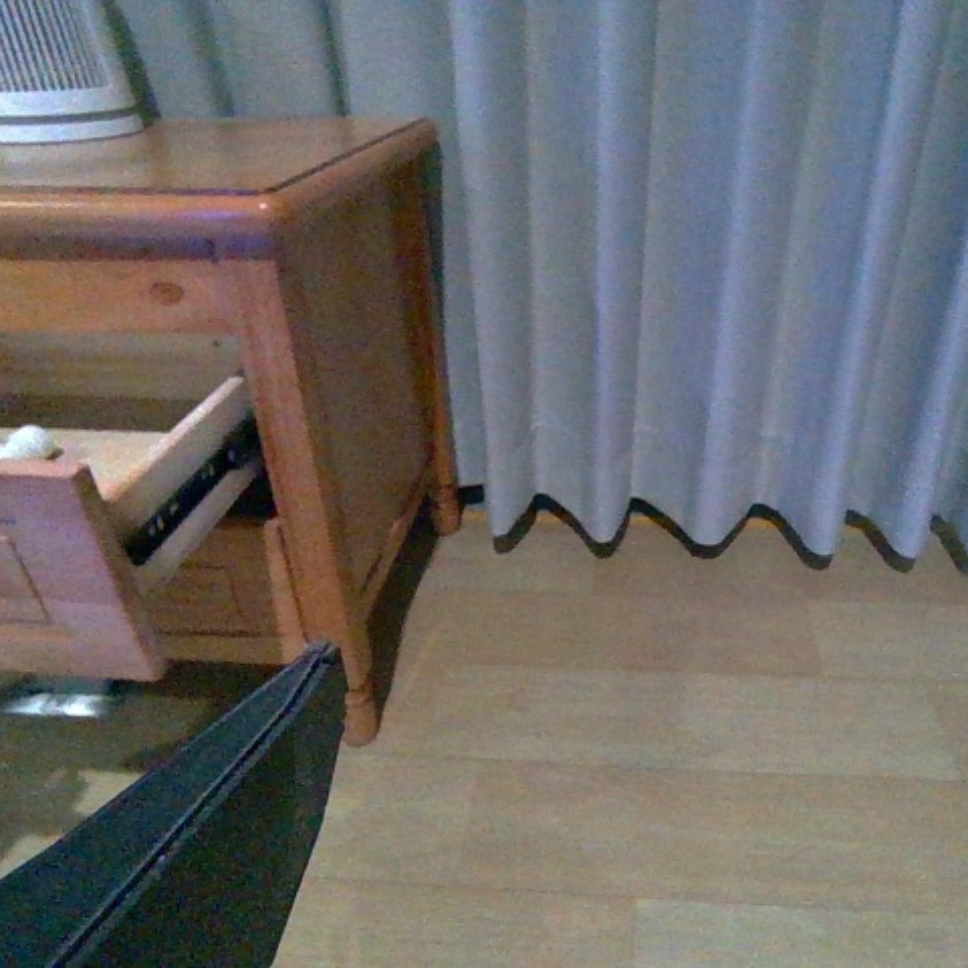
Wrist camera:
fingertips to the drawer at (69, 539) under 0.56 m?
yes
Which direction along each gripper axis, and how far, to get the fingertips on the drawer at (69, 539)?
left 0.267 m / down 0.143 m / forward 0.247 m
